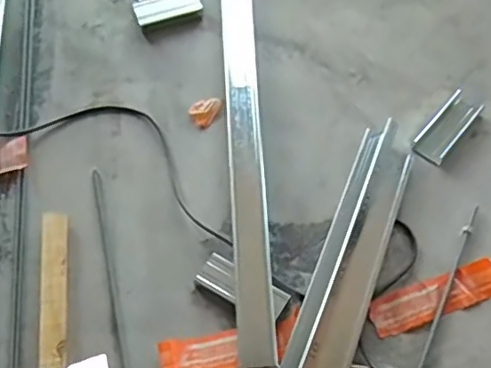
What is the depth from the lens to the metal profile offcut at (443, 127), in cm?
87.0
